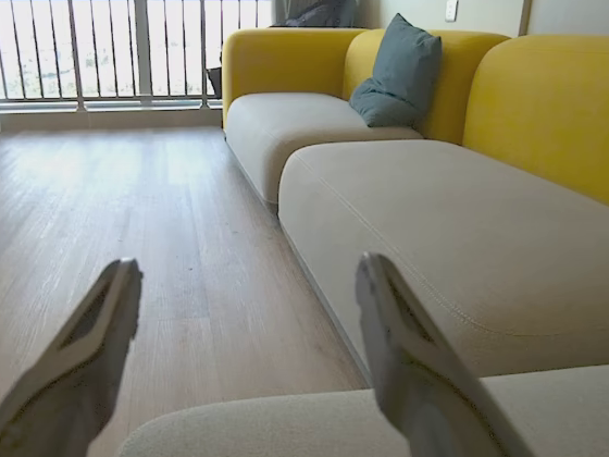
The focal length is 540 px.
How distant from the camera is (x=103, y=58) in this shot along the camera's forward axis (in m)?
3.161

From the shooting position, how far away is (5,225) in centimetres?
175.6

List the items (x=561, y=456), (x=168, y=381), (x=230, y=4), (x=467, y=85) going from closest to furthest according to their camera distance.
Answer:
1. (x=561, y=456)
2. (x=168, y=381)
3. (x=467, y=85)
4. (x=230, y=4)

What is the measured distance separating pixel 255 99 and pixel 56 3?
1.661 m

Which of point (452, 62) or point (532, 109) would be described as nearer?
point (532, 109)

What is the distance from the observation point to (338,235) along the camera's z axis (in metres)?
1.118

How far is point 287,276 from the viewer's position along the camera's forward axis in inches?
59.08

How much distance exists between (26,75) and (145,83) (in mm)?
724

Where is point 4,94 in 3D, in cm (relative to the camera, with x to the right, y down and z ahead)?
(-184.9, -82.6, 308.2)

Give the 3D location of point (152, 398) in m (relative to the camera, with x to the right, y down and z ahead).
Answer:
(-0.292, 0.327, 1.035)

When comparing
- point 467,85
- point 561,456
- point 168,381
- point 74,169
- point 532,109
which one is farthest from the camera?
point 74,169

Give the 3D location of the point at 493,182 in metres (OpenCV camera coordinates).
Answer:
(0.388, -0.098, 1.157)

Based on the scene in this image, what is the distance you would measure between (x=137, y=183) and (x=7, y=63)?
161.6 centimetres

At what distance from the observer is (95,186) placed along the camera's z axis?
2142mm

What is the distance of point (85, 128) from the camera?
307.9 cm

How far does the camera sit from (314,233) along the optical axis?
1.268 m

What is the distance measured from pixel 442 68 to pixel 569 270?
102.7cm

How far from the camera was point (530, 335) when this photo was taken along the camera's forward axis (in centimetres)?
68.9

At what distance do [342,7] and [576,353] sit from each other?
2805 mm

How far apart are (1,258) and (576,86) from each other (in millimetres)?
1570

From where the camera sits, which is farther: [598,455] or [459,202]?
[459,202]

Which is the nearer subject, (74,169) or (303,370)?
(303,370)

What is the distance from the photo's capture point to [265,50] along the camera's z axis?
254.0 centimetres
